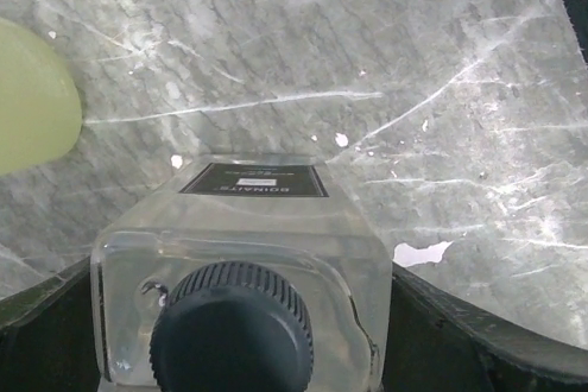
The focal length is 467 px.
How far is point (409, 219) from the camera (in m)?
0.271
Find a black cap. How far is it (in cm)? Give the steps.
Position in the image: (238, 327)
Edge pixels: (150, 345), (313, 345)
Apparent span = 313 − 150 = 163 px
Real span ≈ 3.4 cm
Depth = focal length × real span ÷ apparent span = 467 × 3.4 ÷ 163 = 9.7 cm
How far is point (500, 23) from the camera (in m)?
0.245
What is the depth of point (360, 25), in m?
0.249
